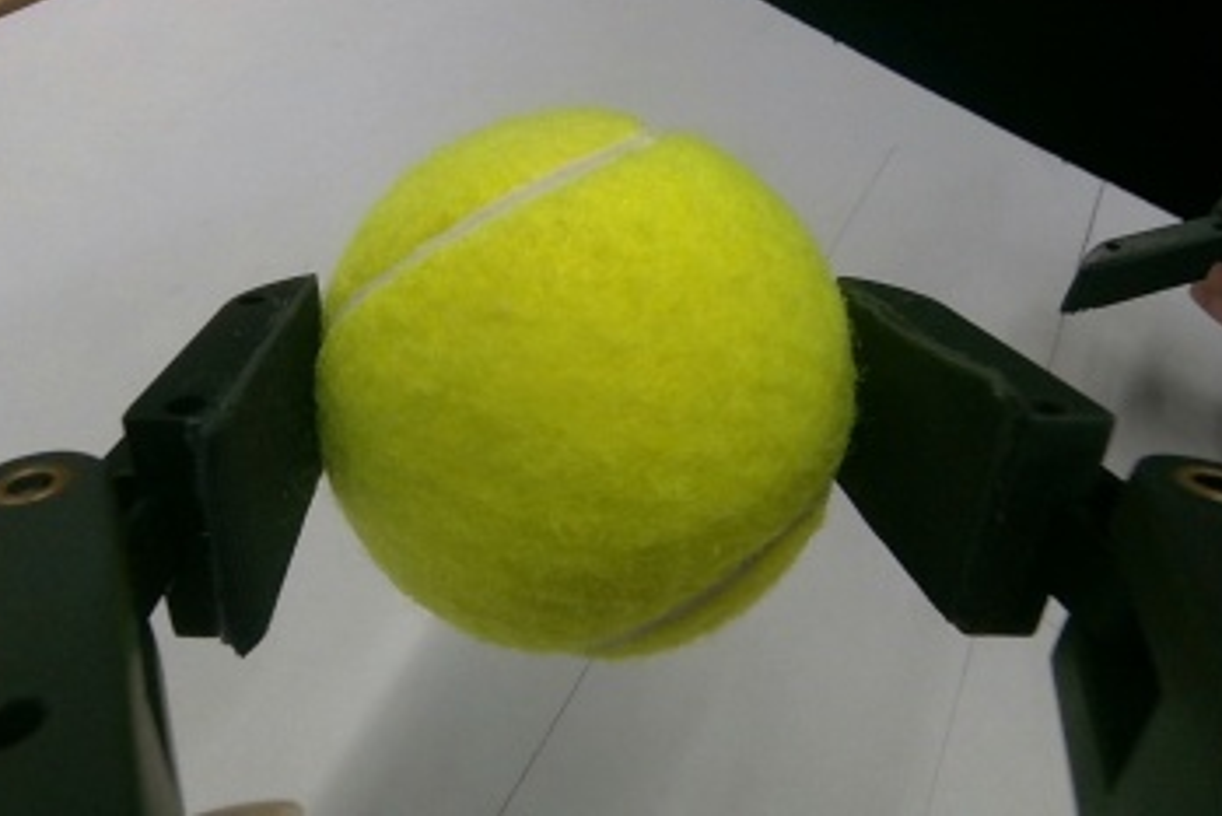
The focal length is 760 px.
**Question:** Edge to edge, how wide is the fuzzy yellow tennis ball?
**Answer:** 6.6 centimeters

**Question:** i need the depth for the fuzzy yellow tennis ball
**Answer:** 7.9 centimeters

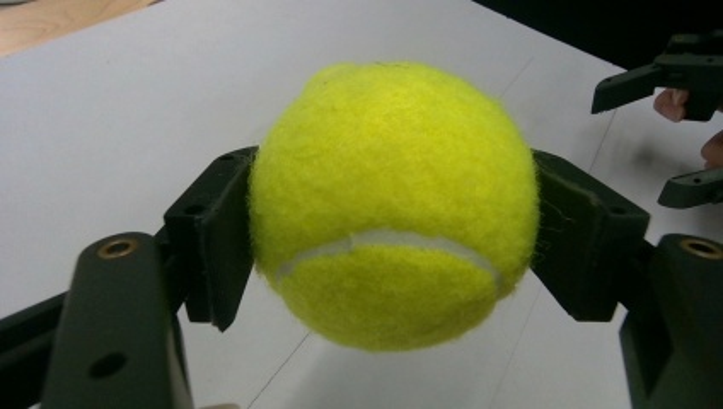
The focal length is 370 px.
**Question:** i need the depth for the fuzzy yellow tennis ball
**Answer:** 6.8 centimeters

